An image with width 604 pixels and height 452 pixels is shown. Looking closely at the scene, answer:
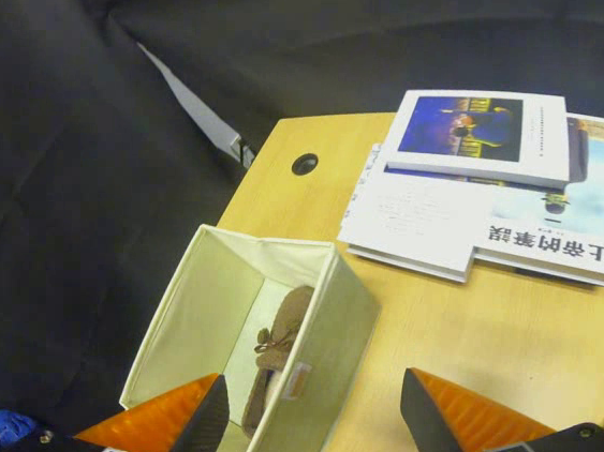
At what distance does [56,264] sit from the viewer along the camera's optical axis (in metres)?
0.737

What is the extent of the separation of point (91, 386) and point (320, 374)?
912 mm

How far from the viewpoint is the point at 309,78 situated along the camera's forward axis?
68.9cm

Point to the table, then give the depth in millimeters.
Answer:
(533, 342), 311 millimeters

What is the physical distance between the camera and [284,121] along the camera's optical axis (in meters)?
0.809

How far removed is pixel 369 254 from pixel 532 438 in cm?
37.5

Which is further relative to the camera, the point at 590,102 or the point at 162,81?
the point at 162,81

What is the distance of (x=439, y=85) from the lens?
0.564 metres

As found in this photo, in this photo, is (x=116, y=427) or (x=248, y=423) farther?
(x=248, y=423)

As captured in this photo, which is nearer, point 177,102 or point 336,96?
point 336,96

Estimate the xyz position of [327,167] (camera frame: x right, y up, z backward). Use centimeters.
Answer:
(4.7, 12.3, -63.7)

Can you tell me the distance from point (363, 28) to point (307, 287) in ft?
1.666

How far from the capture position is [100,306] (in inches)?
33.34

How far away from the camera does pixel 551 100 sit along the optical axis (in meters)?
0.358

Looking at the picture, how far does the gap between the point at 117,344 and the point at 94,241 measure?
1.192ft

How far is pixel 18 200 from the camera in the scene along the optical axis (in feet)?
2.088

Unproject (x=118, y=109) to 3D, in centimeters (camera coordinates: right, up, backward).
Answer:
(-48.1, 35.3, -78.8)

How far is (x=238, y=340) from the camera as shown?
495 mm

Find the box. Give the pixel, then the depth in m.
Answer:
[320,345], 0.306 m
